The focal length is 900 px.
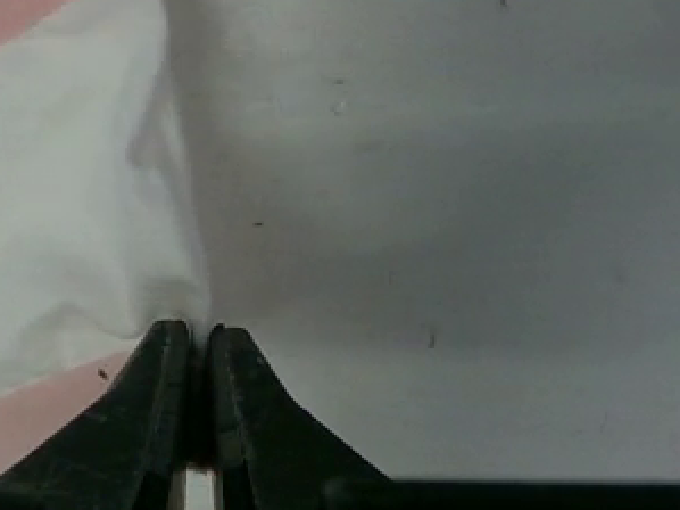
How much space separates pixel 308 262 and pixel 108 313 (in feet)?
0.138

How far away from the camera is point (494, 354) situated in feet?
0.630

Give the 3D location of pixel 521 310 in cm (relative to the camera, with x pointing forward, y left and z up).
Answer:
(18.9, -3.6, -1.1)

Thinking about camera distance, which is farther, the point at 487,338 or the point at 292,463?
the point at 487,338

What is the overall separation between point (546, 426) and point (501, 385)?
13 millimetres

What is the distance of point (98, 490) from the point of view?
0.078 metres

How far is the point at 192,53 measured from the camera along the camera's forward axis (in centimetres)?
17.3

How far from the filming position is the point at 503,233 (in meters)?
0.184

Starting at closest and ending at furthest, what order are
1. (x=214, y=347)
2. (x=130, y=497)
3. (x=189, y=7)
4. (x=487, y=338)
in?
(x=130, y=497)
(x=214, y=347)
(x=189, y=7)
(x=487, y=338)

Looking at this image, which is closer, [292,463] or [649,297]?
[292,463]

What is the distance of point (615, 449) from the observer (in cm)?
19.9

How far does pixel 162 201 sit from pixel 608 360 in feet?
0.315

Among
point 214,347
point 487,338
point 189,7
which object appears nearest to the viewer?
point 214,347

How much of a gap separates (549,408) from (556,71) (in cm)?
6.9

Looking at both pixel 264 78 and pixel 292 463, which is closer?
pixel 292 463

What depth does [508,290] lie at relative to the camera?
188 mm

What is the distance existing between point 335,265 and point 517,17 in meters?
0.059

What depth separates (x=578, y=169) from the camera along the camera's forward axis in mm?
181

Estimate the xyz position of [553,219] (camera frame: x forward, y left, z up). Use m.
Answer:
(0.184, -0.041, 0.007)

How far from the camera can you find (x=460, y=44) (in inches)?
6.83

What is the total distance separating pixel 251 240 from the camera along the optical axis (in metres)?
0.184

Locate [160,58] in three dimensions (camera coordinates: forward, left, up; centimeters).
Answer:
(16.8, 3.4, 3.8)
